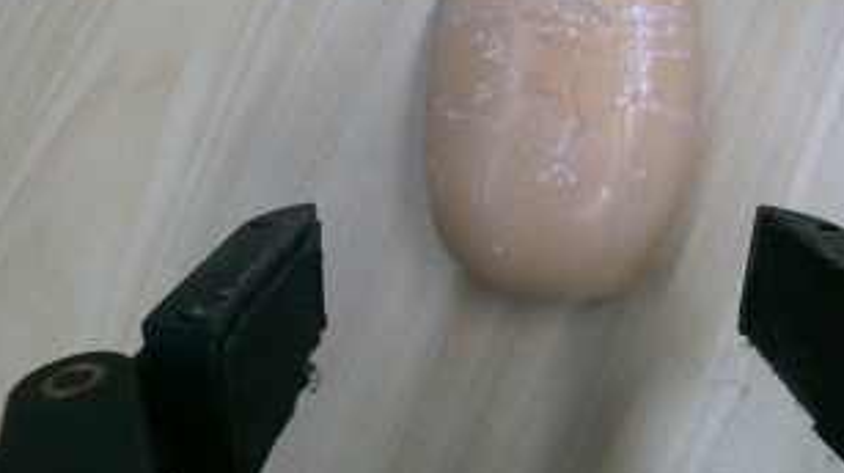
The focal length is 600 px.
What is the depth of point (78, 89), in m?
0.160
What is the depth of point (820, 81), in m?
0.142
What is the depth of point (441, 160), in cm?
12.4
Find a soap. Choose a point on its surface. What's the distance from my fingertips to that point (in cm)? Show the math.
Where the fingertips would meet: at (532, 243), depth ≈ 11.4 cm
Soap: at (564, 94), depth ≈ 11.9 cm
Ahead = object depth - fingertip depth = 11.9 - 11.4 = 0.5 cm
Right of the fingertips ≈ 0.7 cm
Down from the fingertips ≈ -2.9 cm
Distance = sqrt(ahead^2 + right^2 + down^2) = sqrt(0.5^2 + 0.7^2 + (-2.9)^2) = 3.0 cm
